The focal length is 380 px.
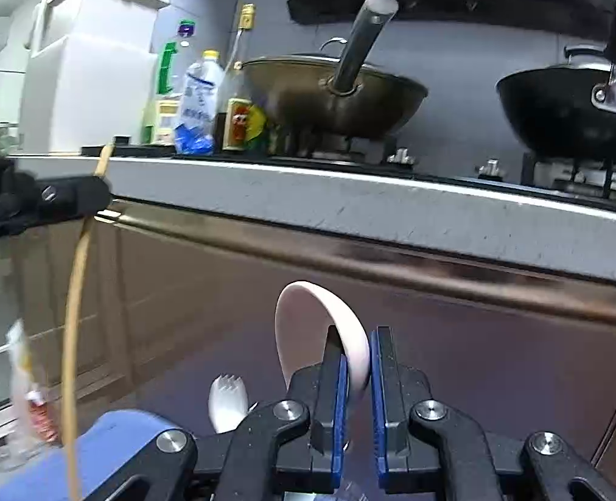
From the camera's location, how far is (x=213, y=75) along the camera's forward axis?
0.699m

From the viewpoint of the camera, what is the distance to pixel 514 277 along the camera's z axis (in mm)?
235

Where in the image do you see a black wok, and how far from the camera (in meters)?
[594, 118], 0.323 meters

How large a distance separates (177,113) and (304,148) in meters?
0.245

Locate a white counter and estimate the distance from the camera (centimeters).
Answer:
[411,203], 25.3 centimeters

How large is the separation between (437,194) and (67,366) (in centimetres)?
24.0

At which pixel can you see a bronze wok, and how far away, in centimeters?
[332,100], 50.7 centimeters

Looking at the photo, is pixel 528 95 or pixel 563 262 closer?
pixel 563 262

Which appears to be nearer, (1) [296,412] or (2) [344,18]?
(1) [296,412]

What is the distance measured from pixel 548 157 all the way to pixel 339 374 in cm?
51.1

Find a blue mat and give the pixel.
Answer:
(46, 483)

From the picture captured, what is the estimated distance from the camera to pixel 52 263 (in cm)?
56.1

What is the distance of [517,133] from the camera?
1.571ft

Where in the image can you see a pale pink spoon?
(320,313)

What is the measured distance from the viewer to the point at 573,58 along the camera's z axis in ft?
1.357

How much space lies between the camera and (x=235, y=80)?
28.25 inches

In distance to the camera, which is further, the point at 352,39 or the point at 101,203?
the point at 352,39

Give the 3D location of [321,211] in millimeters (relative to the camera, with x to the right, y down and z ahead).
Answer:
(10, -30, 287)

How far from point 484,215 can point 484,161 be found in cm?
57.7

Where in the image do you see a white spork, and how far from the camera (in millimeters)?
(226, 404), 266 millimeters

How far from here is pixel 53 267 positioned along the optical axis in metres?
0.561

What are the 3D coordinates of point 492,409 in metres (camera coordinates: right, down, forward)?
(0.146, 0.132, 0.258)

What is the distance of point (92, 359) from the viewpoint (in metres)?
0.540
